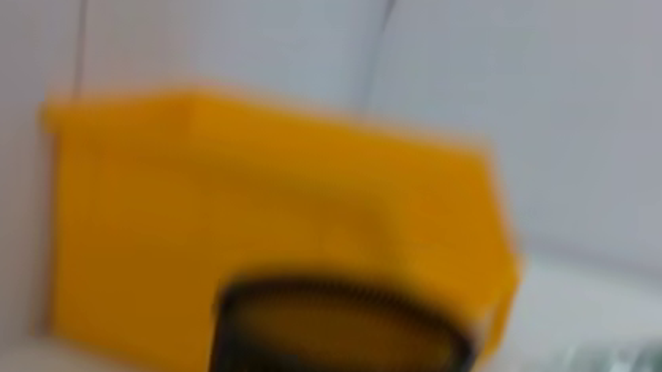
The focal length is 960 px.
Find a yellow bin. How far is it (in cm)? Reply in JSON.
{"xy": [192, 190], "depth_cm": 43.0}
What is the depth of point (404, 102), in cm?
81.2
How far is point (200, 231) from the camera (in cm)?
43.5
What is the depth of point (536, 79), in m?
0.756
